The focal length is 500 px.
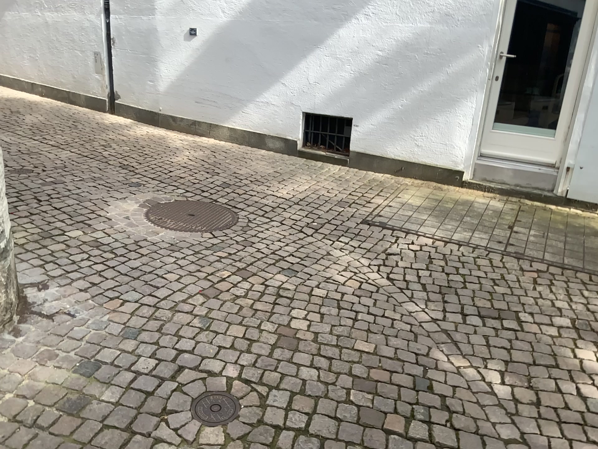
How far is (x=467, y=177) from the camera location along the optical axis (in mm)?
4844

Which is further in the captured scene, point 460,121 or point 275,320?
point 460,121

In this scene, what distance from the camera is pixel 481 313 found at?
2.84 m

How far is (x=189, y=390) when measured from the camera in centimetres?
205

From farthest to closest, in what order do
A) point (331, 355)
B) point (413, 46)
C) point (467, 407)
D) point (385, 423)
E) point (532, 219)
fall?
point (413, 46)
point (532, 219)
point (331, 355)
point (467, 407)
point (385, 423)

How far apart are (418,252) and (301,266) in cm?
90

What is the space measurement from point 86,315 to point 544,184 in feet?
13.5

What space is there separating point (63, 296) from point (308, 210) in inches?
85.4

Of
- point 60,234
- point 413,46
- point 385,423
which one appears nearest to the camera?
point 385,423

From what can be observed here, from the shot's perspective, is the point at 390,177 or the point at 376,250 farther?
the point at 390,177

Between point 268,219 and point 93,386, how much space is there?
85.9 inches

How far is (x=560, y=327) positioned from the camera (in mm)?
2727

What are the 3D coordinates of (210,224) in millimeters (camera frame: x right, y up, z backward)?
(-642, 2, -3805)

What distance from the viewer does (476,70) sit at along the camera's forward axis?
4535 mm

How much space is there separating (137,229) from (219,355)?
5.28 feet

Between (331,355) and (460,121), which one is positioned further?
(460,121)

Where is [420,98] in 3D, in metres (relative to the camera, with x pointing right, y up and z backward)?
(1.22, 1.22, -4.80)

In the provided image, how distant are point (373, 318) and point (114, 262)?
1593 millimetres

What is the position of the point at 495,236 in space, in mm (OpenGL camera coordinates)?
(1551, -88, -3834)

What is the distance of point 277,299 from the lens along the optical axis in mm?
2811

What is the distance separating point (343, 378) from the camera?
2.21 m

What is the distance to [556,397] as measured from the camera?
86.7 inches

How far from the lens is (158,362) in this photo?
7.21 feet
